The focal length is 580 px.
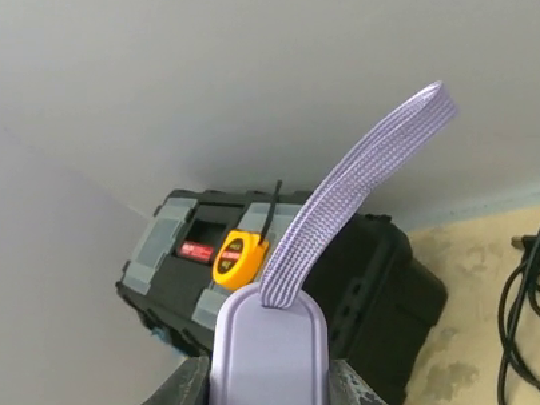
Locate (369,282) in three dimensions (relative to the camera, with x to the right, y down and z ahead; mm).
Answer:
(95, 77, 551)

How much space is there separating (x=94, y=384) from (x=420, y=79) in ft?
2.352

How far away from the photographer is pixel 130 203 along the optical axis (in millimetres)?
1026

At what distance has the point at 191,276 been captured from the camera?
652mm

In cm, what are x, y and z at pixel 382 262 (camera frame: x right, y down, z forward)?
(10.9, 5.8, 55.7)

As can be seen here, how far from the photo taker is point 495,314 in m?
0.568

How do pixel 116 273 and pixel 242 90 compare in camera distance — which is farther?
pixel 116 273

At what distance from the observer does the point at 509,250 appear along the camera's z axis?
59.7 cm

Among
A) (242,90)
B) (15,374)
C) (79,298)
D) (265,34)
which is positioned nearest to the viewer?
(265,34)

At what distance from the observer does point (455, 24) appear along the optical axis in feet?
1.556

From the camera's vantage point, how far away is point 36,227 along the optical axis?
36.76 inches

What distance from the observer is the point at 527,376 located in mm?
495

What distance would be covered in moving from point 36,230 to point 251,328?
2.915 ft

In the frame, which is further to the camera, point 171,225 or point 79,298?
point 79,298

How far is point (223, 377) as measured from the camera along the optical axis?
0.387ft

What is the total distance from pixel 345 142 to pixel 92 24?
1.002 ft

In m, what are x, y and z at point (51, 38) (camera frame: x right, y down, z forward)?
(-0.254, -0.191, 0.680)

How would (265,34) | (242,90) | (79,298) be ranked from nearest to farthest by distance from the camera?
1. (265,34)
2. (242,90)
3. (79,298)

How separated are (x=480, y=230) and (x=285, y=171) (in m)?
0.254

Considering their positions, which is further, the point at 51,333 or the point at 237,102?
the point at 51,333

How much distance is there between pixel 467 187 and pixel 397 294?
16.3 centimetres

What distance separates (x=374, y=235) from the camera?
1.854ft

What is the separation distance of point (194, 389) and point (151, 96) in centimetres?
64.3
